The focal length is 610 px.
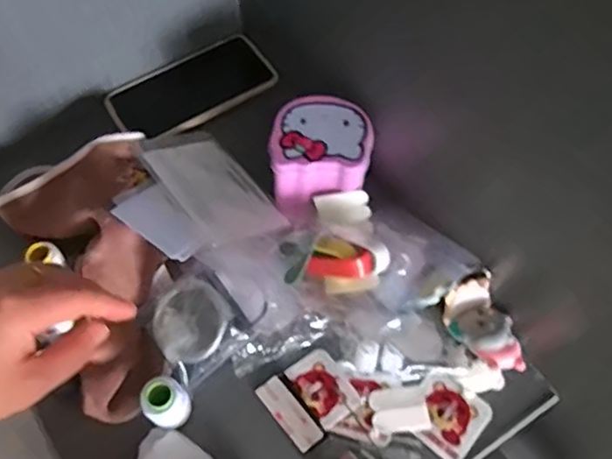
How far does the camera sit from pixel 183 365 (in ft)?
1.530

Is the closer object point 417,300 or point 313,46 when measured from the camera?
point 417,300

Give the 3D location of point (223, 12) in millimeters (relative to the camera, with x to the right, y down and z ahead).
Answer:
(-82, -215, 595)

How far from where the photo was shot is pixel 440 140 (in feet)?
2.160

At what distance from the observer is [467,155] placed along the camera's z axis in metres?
0.659

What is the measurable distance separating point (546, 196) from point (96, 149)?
1.481 ft

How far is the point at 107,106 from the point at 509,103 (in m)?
0.410

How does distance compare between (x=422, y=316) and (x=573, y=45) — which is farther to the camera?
(x=573, y=45)

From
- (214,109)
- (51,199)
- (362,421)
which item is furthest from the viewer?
(214,109)

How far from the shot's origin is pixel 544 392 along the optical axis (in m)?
0.477

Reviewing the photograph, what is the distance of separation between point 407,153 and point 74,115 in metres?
0.349

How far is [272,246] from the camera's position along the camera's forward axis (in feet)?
1.638

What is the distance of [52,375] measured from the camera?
30.6cm

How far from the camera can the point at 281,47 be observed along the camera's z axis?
0.606 meters

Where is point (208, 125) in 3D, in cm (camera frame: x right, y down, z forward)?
(-9.7, -10.3, 59.9)

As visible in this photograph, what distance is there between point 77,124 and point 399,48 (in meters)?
0.337

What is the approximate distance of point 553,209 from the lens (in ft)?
2.101

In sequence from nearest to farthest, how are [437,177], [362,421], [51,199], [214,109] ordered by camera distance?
[362,421], [51,199], [214,109], [437,177]

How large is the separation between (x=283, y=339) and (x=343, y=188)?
5.17 inches

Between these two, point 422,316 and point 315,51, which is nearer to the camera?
point 422,316

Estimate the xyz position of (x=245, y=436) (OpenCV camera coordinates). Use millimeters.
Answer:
(-48, 164, 478)

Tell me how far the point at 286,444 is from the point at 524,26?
0.456 m

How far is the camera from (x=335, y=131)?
0.486 metres
